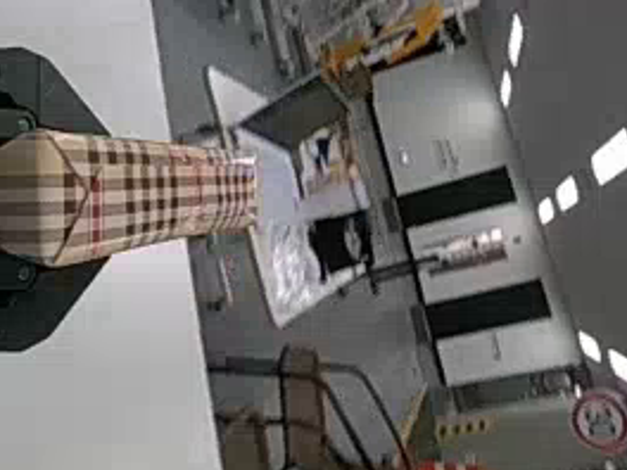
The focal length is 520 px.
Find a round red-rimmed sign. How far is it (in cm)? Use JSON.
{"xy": [599, 416], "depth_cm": 412.4}
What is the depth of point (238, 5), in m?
3.843
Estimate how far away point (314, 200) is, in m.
1.538
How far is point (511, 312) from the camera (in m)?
10.094
